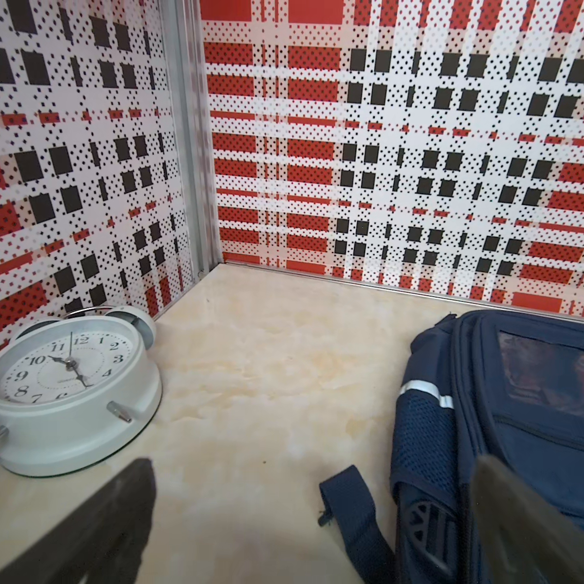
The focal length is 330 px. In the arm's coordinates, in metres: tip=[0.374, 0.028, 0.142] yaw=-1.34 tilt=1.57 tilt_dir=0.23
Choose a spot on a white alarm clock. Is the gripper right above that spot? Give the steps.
White alarm clock: pixel (66, 374)
Where the gripper would land: below the image
Error right in the image ≈ -0.181 m
Error up in the image ≈ 0.132 m
Image right, in the arm's axes = (cos(yaw), sin(yaw)) = (cos(-1.34), sin(-1.34)) = (0.229, -0.973)
Image up, in the arm's axes = (-sin(yaw), cos(yaw)) = (0.973, 0.229)
Move = error right × image right + error up × image up = -0.181 × (0.229, -0.973) + 0.132 × (0.973, 0.229) = (0.087, 0.206) m
New position = tip + move = (0.374, 0.028) + (0.087, 0.206) = (0.461, 0.234) m
Length of the move = √(0.087² + 0.206²) = 0.224 m
Lined up (within 0.02 m)? 0.224 ≥ 0.02, so no
